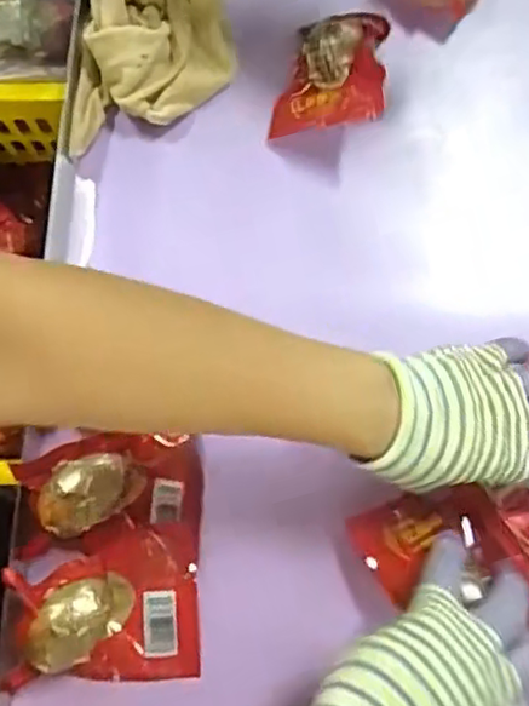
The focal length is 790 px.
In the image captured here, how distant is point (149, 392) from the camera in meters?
0.345

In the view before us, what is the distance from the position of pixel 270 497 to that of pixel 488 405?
6.05 inches

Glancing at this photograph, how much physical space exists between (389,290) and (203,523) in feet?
0.719

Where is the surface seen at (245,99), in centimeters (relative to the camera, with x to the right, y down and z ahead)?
(-1.5, -19.0, 57.1)

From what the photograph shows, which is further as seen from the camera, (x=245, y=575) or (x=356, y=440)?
(x=245, y=575)

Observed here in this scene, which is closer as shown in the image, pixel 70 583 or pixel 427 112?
pixel 70 583

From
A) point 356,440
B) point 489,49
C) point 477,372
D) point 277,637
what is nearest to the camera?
point 356,440

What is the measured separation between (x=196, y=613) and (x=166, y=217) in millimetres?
275

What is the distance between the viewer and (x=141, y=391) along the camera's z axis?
0.343 meters

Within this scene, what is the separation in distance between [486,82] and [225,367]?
35.0cm

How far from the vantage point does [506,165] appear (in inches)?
22.76

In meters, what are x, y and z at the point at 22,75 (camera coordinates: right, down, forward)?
(-0.193, -0.220, 0.600)

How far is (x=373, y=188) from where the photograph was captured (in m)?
0.580

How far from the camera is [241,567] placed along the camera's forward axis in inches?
20.75

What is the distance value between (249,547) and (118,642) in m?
0.099

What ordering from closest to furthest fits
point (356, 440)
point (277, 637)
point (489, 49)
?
point (356, 440) → point (277, 637) → point (489, 49)

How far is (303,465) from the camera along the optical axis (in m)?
0.524

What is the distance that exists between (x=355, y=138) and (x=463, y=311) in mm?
157

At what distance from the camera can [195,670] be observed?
52.3cm

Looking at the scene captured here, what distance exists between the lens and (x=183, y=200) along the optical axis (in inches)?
23.18

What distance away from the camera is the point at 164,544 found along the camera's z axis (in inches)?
20.65

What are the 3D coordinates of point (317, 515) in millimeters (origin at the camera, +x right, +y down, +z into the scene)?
(34, 101, 522)
